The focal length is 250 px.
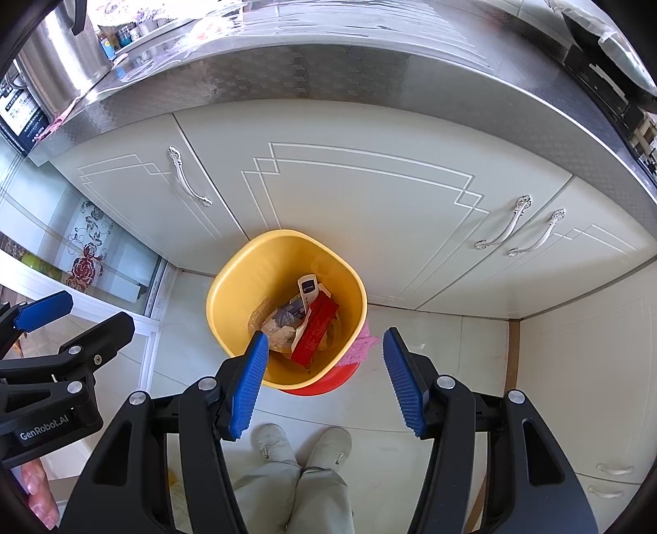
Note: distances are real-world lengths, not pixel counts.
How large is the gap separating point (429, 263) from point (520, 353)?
633 millimetres

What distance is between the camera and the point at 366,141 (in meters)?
0.207

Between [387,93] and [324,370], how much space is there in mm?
307

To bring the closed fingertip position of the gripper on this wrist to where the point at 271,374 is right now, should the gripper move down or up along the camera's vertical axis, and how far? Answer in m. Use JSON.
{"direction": "down", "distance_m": 0.130}

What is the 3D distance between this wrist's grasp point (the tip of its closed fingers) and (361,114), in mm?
174

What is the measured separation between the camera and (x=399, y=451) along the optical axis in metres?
0.653

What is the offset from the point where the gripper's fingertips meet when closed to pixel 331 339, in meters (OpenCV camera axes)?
(0.005, 0.103, 0.365)

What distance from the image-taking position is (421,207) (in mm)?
284

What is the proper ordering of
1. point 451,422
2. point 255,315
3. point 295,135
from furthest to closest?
1. point 255,315
2. point 295,135
3. point 451,422

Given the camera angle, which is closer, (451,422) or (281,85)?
(451,422)

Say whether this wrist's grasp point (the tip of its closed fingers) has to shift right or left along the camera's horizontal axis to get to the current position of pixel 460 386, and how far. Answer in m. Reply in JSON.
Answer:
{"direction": "right", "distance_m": 0.043}

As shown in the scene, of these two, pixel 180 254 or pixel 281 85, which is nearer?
pixel 281 85

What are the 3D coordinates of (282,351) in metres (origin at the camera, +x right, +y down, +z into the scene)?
(-0.090, 0.161, 0.478)

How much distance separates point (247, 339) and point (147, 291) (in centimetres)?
67.1

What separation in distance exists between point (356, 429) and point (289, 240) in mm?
647

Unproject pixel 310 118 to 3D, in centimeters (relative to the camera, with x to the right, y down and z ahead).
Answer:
(-1.5, -13.3, 19.2)

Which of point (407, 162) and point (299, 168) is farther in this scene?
point (299, 168)

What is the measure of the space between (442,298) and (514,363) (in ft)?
1.536

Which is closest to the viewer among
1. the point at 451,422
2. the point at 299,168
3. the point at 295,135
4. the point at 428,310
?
the point at 451,422

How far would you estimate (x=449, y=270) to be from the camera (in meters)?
0.440

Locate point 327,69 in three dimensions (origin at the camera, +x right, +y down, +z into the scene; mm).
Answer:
(0, -133, 129)

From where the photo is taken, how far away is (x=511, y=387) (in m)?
0.662

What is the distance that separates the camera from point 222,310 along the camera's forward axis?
0.379 meters

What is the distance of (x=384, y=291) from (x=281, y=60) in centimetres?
57.1

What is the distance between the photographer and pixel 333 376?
1.656 feet

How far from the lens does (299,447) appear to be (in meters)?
0.673

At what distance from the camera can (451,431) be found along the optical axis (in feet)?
0.172
